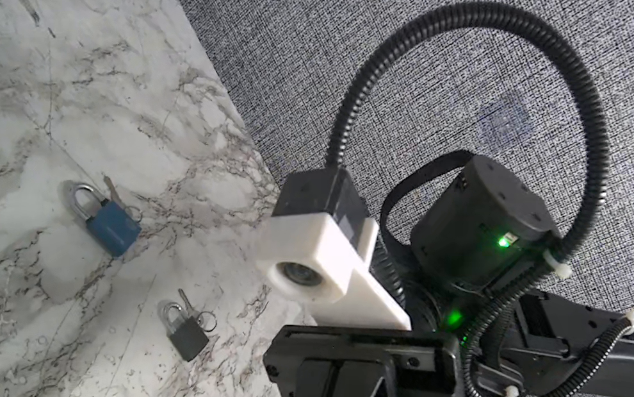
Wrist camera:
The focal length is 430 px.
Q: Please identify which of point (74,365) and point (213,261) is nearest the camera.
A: point (74,365)
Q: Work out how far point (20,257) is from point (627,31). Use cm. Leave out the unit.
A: 72.1
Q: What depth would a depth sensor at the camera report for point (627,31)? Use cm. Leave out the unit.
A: 59.8
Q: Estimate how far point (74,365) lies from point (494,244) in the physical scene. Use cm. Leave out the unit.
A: 29.1
